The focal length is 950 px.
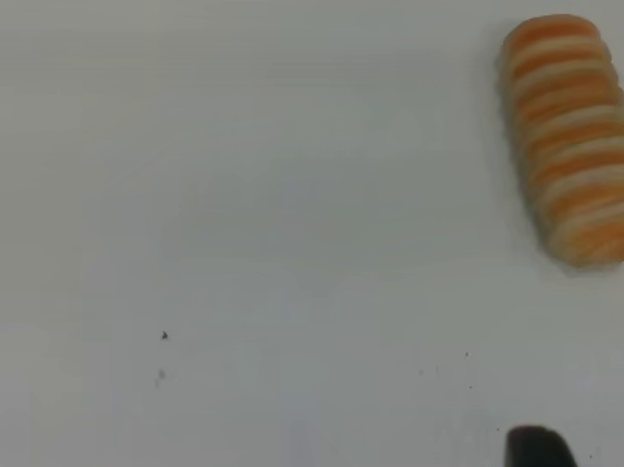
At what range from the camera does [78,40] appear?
1.846 ft

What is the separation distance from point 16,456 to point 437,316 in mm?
216

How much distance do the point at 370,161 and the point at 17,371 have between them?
0.213 meters

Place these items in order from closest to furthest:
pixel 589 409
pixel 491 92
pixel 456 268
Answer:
pixel 589 409 < pixel 456 268 < pixel 491 92

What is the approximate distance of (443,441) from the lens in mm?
461

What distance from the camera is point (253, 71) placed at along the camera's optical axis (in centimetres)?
55.3

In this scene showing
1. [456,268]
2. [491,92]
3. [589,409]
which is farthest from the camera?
[491,92]

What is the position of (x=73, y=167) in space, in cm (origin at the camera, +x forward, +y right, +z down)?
(52.9, -12.8, -3.5)

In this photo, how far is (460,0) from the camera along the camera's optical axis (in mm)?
572

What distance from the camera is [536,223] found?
0.511 metres

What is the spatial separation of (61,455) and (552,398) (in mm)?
242

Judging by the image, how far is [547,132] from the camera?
0.494 m

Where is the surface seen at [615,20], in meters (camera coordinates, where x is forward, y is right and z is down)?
(0.564, 0.181, -0.128)

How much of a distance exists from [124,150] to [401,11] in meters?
0.182

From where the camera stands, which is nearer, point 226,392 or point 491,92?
point 226,392

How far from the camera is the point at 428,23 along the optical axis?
0.565 m

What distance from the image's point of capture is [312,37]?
56.2 cm

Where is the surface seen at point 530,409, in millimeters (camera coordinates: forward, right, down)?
(467, 109, 88)

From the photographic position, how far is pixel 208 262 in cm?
50.4

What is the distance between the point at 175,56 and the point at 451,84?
0.158 m

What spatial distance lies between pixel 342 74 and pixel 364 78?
1.3 centimetres

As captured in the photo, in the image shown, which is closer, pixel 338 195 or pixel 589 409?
pixel 589 409

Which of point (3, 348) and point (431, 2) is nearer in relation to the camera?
point (3, 348)
